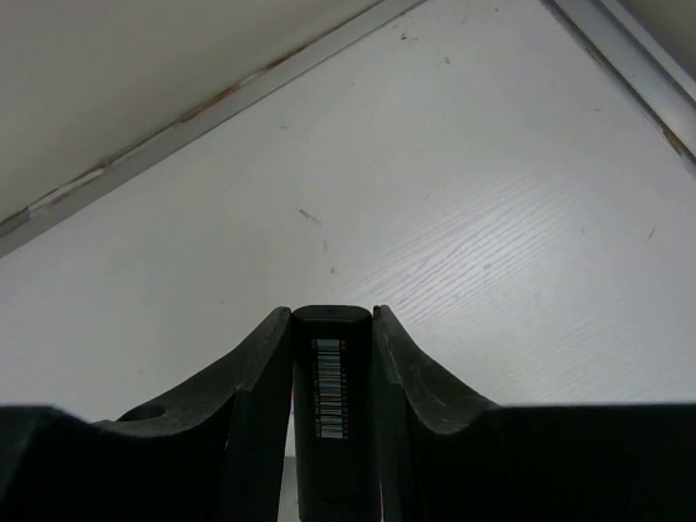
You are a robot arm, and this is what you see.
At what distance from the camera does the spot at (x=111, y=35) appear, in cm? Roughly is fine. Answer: 36 centimetres.
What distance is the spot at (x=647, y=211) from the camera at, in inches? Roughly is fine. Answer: 14 inches.
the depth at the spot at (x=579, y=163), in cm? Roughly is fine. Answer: 37 centimetres.
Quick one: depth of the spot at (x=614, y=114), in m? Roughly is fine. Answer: 0.37 metres.
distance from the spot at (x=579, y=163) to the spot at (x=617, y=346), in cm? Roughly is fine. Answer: 14 centimetres.
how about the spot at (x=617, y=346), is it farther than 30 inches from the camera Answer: No.
